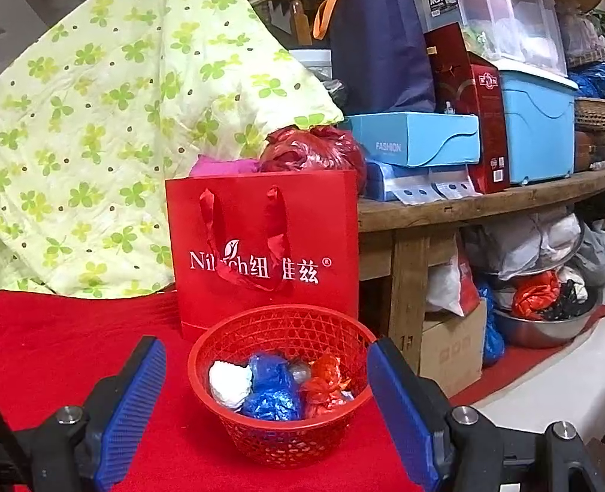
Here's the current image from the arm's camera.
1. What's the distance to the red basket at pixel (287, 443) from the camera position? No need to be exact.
0.37 m
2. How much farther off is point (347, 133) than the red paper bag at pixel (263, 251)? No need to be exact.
0.09 m
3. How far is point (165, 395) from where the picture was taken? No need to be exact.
0.55 m
